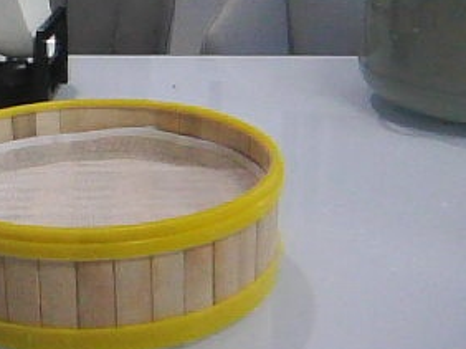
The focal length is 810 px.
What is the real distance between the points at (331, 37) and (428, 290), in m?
0.678
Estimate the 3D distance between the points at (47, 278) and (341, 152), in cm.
36.2
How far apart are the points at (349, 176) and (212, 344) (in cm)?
25.9
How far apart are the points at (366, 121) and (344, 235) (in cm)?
25.1
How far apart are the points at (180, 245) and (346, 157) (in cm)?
31.2
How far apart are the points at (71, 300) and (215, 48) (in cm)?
68.6
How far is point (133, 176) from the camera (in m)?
0.545
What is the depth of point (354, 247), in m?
0.514
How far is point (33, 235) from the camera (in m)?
0.382
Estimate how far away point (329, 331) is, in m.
0.429
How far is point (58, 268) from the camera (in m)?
0.384
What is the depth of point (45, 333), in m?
0.395
